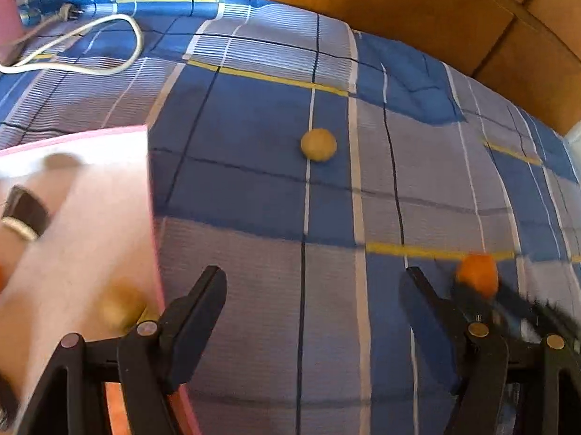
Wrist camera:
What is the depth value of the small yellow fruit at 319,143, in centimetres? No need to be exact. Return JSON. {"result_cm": 22}
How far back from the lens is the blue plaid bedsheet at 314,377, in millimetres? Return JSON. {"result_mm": 144}
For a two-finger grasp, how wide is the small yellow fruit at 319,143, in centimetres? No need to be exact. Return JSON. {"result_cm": 3}
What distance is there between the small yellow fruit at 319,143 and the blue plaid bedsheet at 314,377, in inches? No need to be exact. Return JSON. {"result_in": 6}
